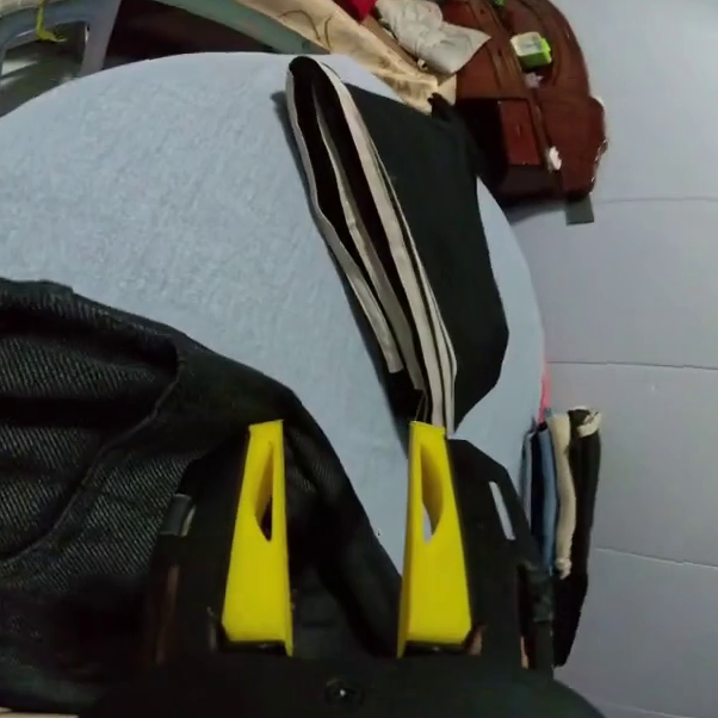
> Depth reading at the surface at <358, 385>?
1: 321 mm
2: 594 mm
1
> What distance is there between the surface at <540, 286> and the surface at <505, 457>?
1: 798 mm
2: 1448 mm
3: 2628 mm
4: 4768 mm
1
> I want to know how far the surface at <505, 457> is from the camera.
1: 378 mm
2: 2059 mm
3: 1170 mm
4: 665 mm
4
> Depth check: which is nearer the camera, the surface at <127, 200> or the surface at <509, 190>?
1: the surface at <127, 200>
2: the surface at <509, 190>
1
> Quick one: depth of the surface at <540, 286>?
1: 1175 mm
2: 408 mm
3: 241 mm
4: 693 mm
1
> I need to know which is nearer the camera, the surface at <181, 243> or the surface at <619, 305>.
1: the surface at <619, 305>
2: the surface at <181, 243>
2
> Distance, the surface at <619, 305> to the surface at <127, 200>?
1: 1315 mm
2: 2781 mm
1
